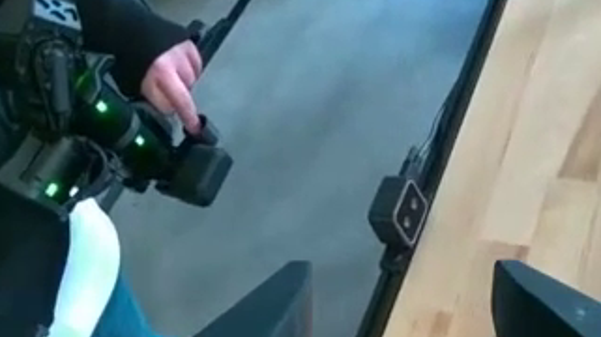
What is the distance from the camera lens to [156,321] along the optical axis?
1.761m

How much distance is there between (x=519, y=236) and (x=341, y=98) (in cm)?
154.4

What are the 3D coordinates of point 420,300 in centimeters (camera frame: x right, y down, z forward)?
(9.9, 10.8, 48.9)

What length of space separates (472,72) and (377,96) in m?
1.322

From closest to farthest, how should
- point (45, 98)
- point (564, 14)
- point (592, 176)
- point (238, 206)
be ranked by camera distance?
point (45, 98) < point (592, 176) < point (564, 14) < point (238, 206)

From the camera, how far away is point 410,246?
1.678 feet

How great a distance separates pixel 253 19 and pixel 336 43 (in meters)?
0.499

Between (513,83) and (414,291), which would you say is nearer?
(414,291)

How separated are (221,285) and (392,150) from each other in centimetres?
62.0

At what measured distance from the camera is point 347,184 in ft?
5.763

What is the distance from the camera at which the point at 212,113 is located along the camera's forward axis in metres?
2.263

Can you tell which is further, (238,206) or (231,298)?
(238,206)

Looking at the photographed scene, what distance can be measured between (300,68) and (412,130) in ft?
1.934

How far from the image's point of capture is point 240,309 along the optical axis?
8.3cm

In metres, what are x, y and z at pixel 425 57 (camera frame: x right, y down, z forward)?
(0.414, -0.364, 1.962)

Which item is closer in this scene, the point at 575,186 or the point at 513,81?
the point at 575,186

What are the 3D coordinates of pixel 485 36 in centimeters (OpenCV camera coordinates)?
(20.2, -14.3, 64.4)

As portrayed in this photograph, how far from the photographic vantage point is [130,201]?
7.051ft

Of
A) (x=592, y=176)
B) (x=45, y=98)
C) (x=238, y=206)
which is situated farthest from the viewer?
(x=238, y=206)

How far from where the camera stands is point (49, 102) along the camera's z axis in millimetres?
428

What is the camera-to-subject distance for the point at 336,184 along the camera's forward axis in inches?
69.88

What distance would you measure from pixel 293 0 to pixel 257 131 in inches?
28.74

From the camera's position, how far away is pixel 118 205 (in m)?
2.166
